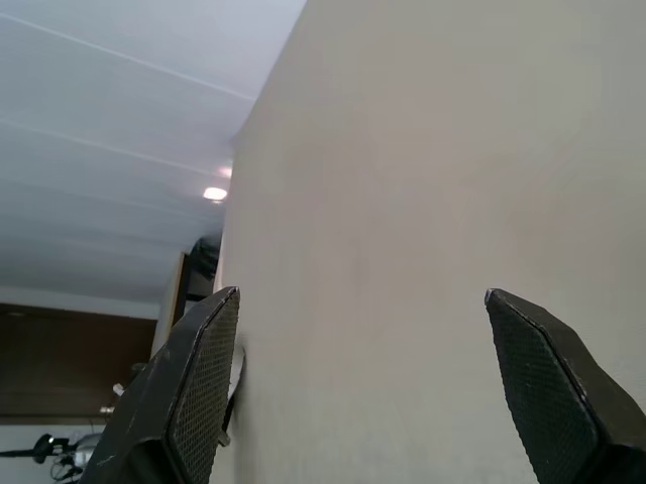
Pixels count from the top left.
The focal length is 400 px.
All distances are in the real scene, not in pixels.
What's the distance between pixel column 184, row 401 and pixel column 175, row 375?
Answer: 0.6 cm.
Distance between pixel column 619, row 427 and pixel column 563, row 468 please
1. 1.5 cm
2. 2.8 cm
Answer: 1
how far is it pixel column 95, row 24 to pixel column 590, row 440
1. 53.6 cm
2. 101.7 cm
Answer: 2
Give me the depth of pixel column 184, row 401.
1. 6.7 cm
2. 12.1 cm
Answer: 1
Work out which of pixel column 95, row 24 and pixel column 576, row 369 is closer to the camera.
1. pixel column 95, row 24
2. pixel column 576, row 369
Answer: 2
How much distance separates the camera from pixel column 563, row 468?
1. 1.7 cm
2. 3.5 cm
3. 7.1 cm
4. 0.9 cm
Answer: 3
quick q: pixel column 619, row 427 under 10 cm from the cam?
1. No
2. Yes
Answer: 2
